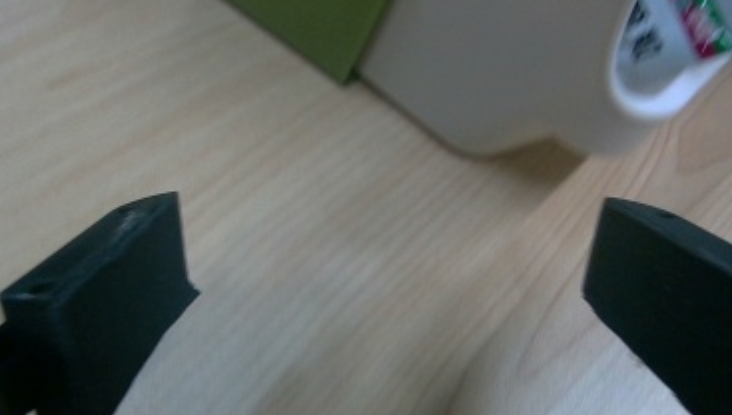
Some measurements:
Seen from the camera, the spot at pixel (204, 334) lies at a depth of 13.3 cm.
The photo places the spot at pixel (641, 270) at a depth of 7.5 cm.
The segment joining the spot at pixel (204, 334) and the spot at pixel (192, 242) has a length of 3.4 cm.
